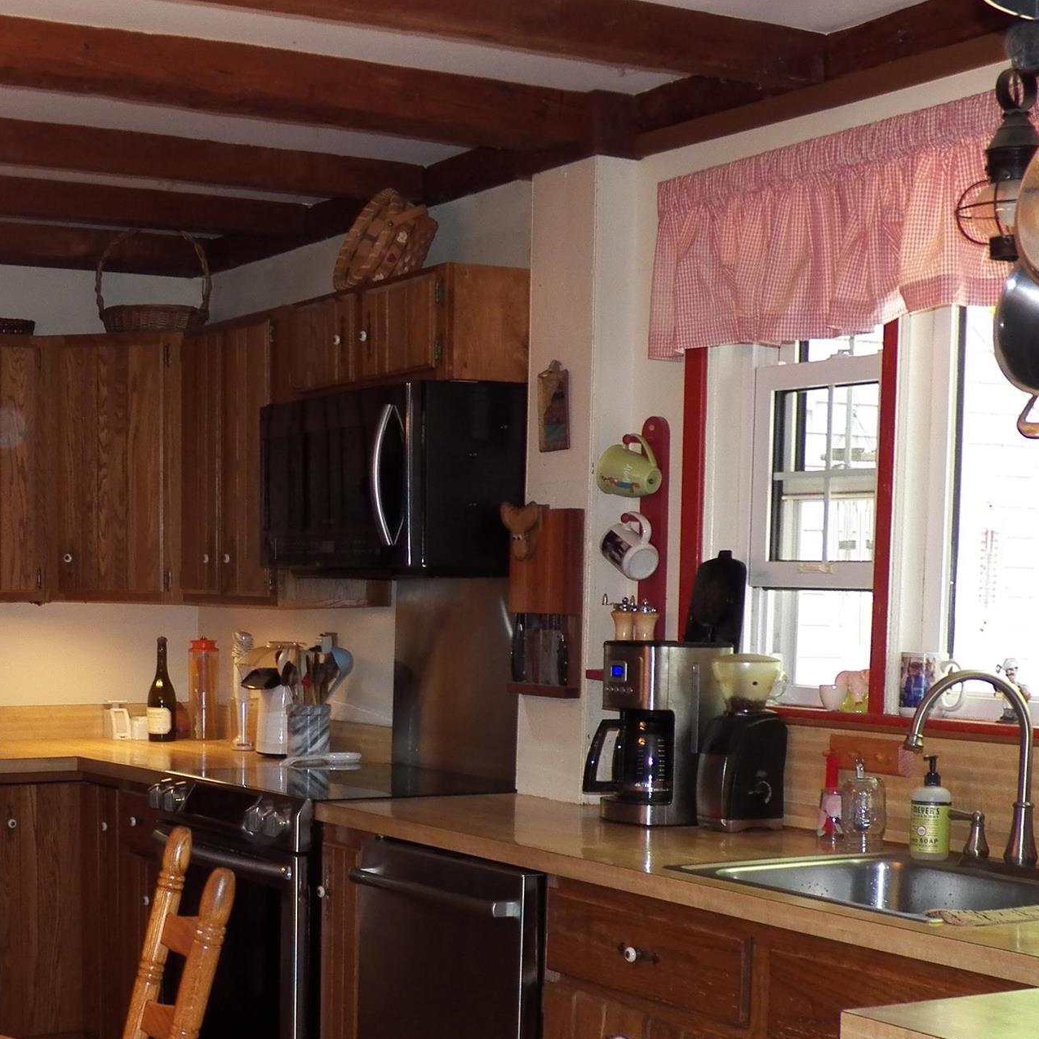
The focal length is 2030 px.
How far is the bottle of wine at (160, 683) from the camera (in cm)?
606.1
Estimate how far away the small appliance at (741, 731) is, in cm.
409.7
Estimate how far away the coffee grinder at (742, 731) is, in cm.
409.7
